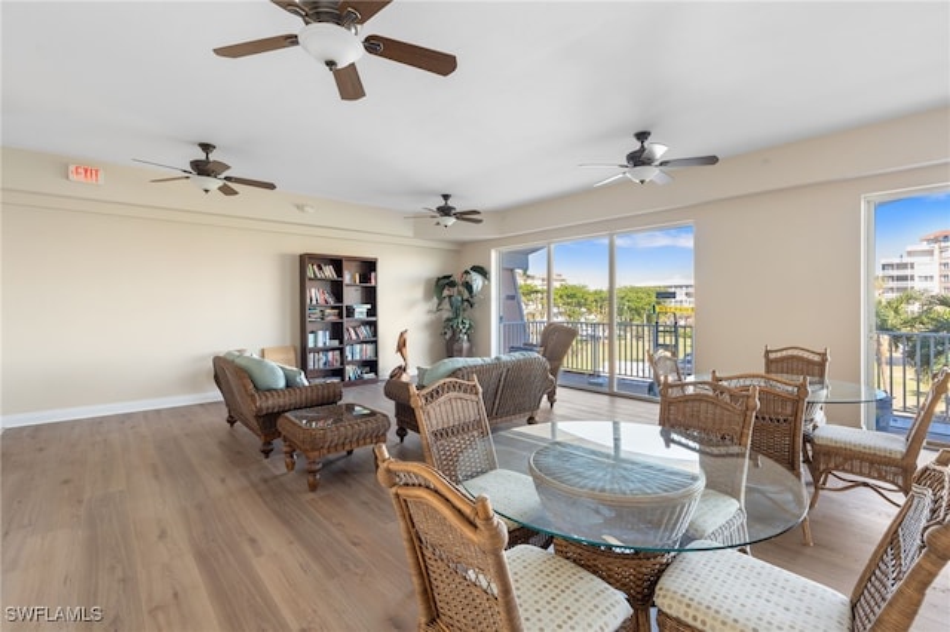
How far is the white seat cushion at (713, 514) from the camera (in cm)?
149.4
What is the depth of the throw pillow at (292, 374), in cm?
385.9
